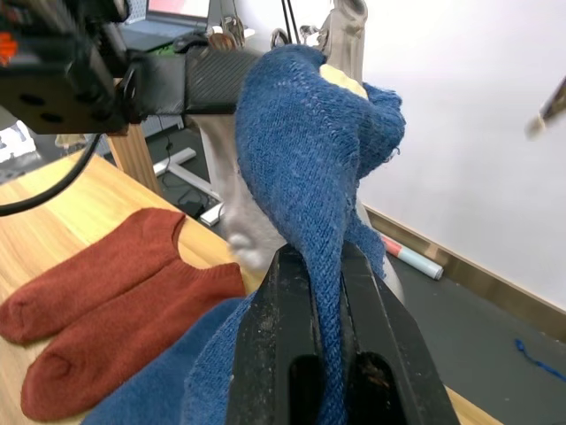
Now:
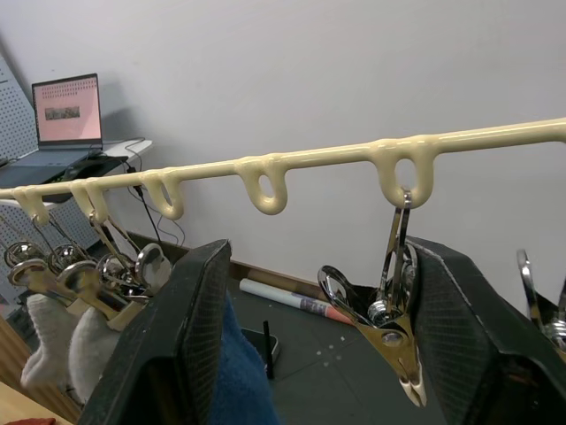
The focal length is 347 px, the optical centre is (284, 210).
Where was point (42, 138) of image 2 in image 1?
[150, 7]
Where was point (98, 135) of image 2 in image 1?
[204, 14]
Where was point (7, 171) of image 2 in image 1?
[118, 32]
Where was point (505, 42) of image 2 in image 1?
out of view
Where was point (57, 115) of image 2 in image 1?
out of view
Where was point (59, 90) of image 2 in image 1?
out of view
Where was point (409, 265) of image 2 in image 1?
on the gripper
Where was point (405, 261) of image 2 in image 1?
on the gripper
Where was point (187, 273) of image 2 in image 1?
on the gripper
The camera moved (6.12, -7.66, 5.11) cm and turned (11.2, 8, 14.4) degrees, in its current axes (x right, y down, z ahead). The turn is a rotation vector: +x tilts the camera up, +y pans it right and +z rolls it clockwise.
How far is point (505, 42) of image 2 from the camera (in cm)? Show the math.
In image 1: out of view, so can't triangulate
Estimated depth ≈ 67.3 cm
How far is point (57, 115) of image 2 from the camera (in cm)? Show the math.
In image 1: out of view, so can't triangulate
Estimated depth ≈ 119.0 cm
